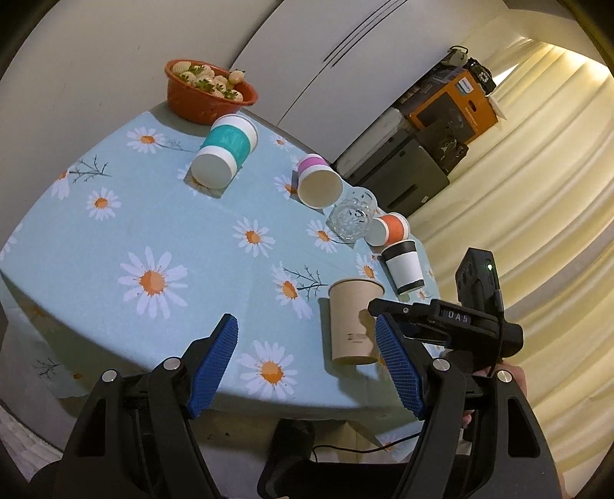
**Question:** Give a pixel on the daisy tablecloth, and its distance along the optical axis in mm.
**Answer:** (x=154, y=230), 197 mm

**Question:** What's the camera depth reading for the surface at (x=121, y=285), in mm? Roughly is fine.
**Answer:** About 151 mm from the camera.

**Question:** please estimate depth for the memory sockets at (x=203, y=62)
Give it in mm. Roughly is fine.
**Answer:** I can't spot any memory sockets.

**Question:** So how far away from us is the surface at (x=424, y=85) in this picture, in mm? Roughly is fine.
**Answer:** Around 1106 mm.

